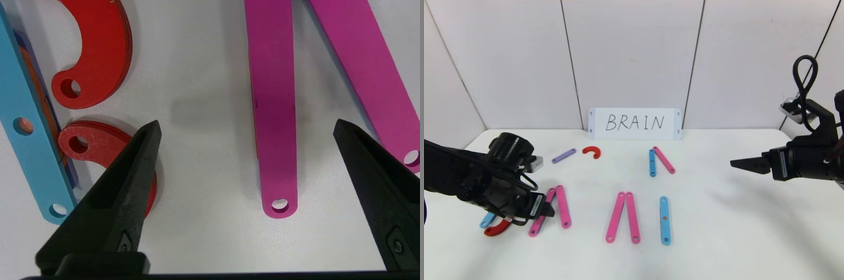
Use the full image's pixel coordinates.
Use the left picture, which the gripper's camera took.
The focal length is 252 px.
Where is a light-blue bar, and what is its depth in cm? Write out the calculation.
Position in the image: (19, 116)
Edges: (0, 120), (41, 104)
Span in pixels = sqrt((41 - 0)^2 + (120 - 104)^2) = 44 px
Actual span ≈ 2.1 cm
Distance = focal length * actual span / span in pixels = 252 * 2.1 / 44 = 12.0 cm
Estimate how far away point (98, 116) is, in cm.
13.4
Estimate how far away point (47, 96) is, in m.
0.130
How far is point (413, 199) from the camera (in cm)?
7.7
